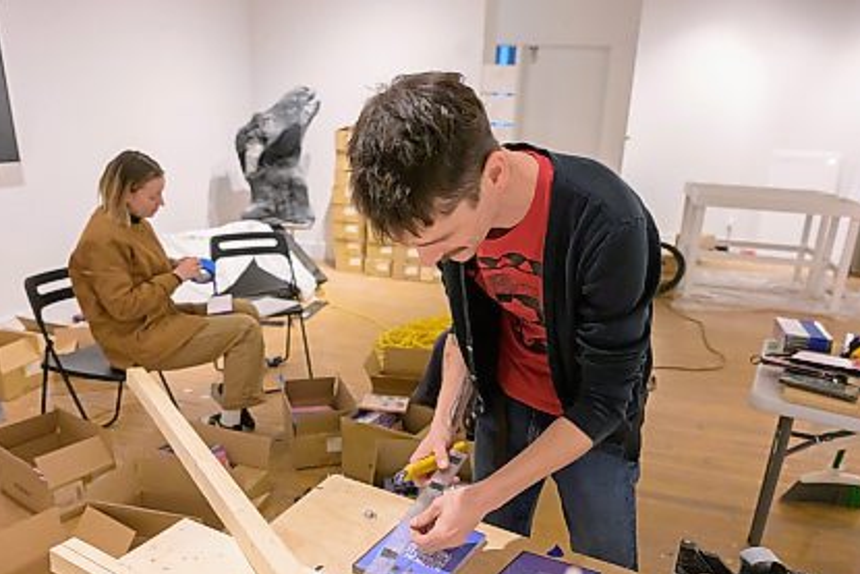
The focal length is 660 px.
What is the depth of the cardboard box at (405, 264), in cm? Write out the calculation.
Opposite edges: (403, 246), (403, 279)
Physical size: about 26.9 cm
Size in the image = 279 - 246 = 33 px
Distance from the camera = focal length * physical size / size in the image = 660 * 26.9 / 33 = 538.0 cm
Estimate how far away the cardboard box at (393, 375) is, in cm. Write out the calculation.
Opposite edges: (363, 368), (426, 368)
Physical size: about 25.3 cm
Size in the image = 426 - 363 = 63 px
Distance from the camera = focal length * physical size / size in the image = 660 * 25.3 / 63 = 265.0 cm
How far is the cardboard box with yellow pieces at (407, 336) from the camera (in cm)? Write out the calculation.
Opposite edges: (374, 344), (448, 328)
Physical size: about 32.0 cm
Size in the image = sqrt((448 - 374)^2 + (344 - 328)^2) = 76 px
Distance from the camera = focal length * physical size / size in the image = 660 * 32.0 / 76 = 277.9 cm
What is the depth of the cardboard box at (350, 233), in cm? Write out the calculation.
Opposite edges: (331, 228), (366, 230)
Physical size: about 28.9 cm
Size in the image = sqrt((366 - 331)^2 + (230 - 228)^2) = 35 px
Distance from the camera = focal length * physical size / size in the image = 660 * 28.9 / 35 = 545.0 cm
